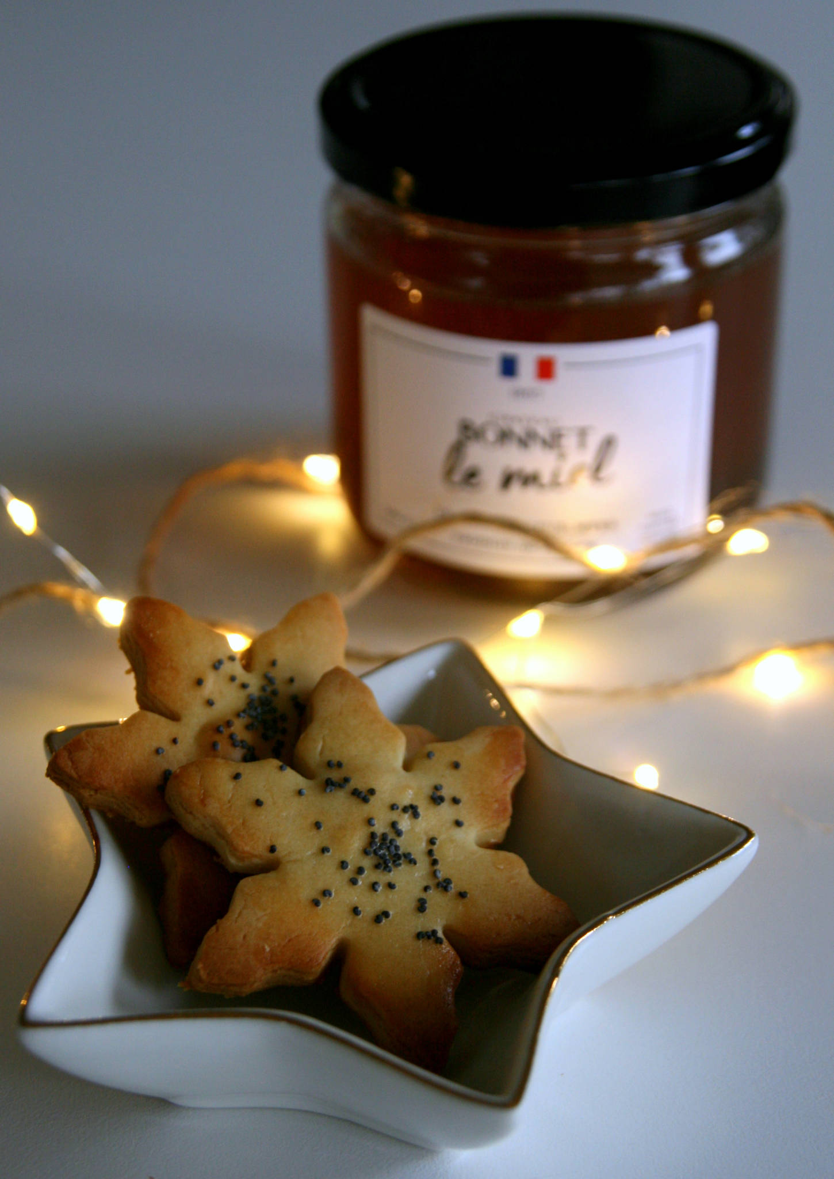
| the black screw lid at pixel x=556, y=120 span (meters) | 0.092 |
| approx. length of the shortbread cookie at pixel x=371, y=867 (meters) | 0.067 |
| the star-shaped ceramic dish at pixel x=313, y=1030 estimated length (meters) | 0.119 |
